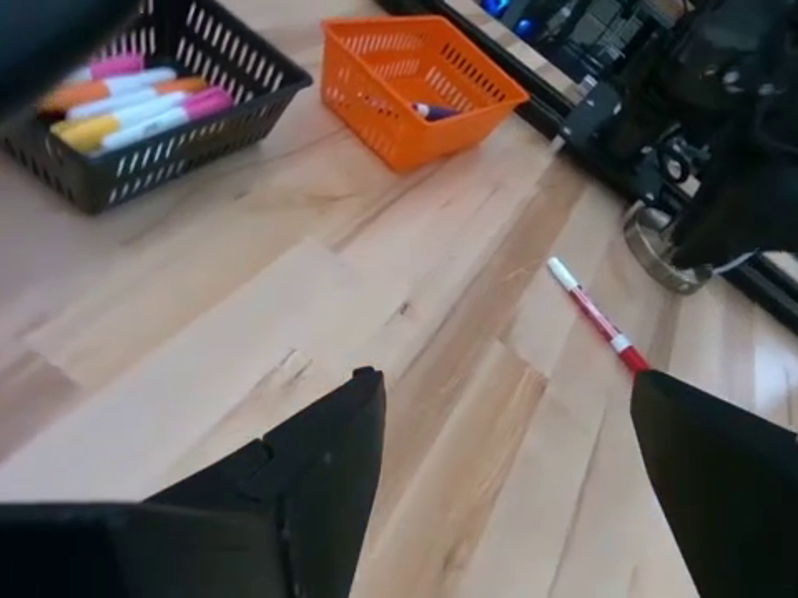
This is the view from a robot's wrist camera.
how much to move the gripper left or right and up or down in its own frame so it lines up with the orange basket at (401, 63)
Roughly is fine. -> left: 0.07 m, up: 0.09 m
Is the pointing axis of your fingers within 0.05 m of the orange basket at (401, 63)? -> no
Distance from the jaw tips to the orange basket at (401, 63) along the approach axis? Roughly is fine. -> 0.42 m
